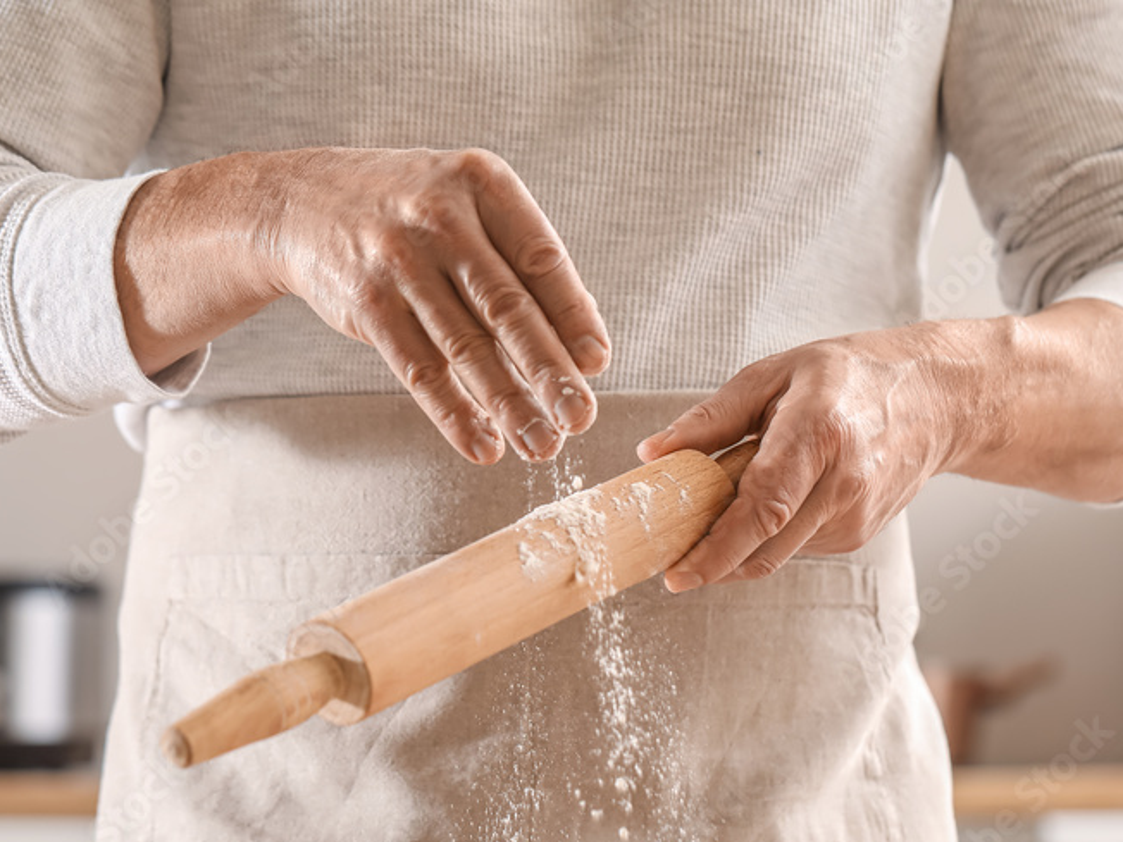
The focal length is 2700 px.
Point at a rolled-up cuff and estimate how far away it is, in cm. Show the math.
Position in the image: (83, 302)
Opposite edges: (55, 188), (109, 407)
Apparent size = √((109 − 55)² + (407 − 188)²) = 226 px
Actual size ≈ 10.7 cm
Distance = focal length × actual size ÷ apparent size = 2700 × 10.7 ÷ 226 = 127.8 cm
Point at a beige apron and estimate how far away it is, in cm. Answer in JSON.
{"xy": [550, 746], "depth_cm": 135.9}
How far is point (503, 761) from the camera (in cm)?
135.5
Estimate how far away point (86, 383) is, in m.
1.301
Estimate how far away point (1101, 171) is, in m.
1.494
